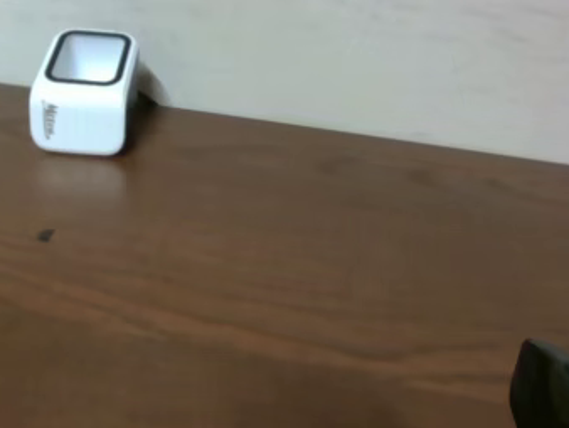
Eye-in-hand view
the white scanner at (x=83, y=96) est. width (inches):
3.6
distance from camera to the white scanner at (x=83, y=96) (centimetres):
48.3
